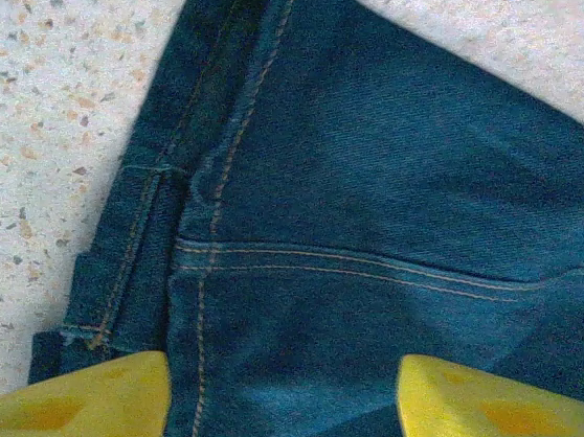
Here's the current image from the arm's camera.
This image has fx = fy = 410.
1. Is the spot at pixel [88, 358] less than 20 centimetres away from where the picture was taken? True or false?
true
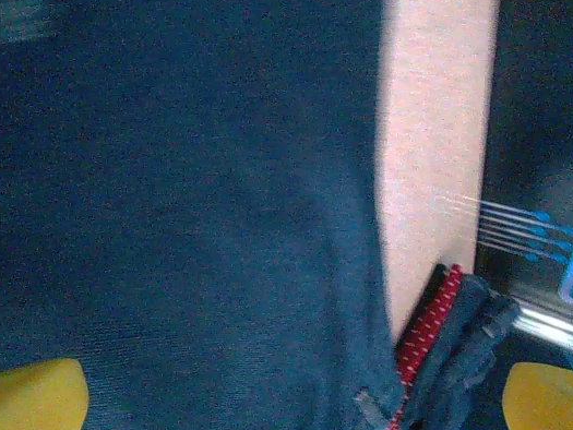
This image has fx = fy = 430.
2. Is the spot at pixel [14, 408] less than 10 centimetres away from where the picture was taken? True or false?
true
